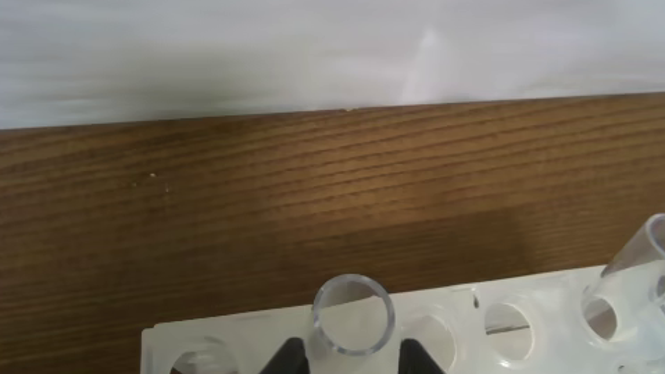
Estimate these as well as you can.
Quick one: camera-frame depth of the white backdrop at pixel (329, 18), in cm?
About 22.3 centimetres from the camera.
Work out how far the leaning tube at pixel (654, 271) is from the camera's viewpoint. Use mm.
111 millimetres from the camera.
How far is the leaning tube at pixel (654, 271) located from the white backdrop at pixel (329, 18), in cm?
Roughly 17.5 centimetres.
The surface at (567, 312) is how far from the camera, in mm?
It's roughly 127 millimetres from the lens.
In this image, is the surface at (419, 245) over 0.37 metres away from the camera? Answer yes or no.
no
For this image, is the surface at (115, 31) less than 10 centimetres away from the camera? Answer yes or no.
no
